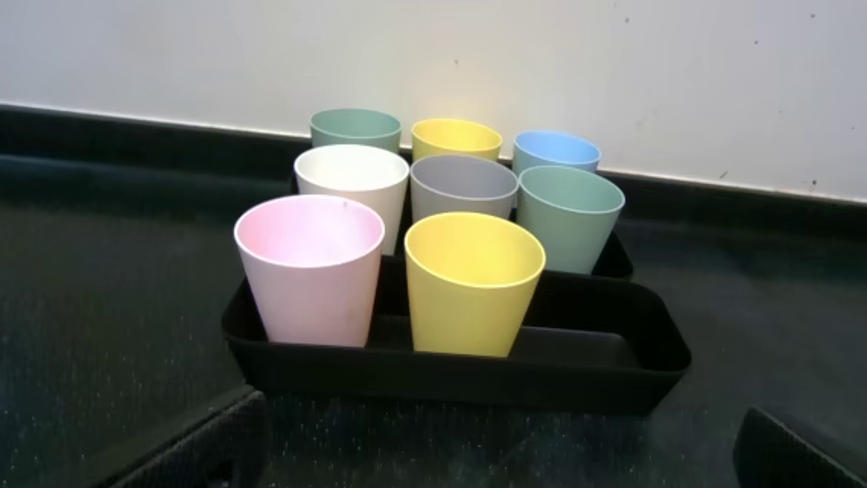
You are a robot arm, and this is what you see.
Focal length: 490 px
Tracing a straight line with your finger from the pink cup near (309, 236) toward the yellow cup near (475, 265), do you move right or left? right
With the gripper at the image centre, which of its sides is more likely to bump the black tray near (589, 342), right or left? right
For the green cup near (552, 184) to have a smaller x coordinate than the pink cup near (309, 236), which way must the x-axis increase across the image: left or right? left
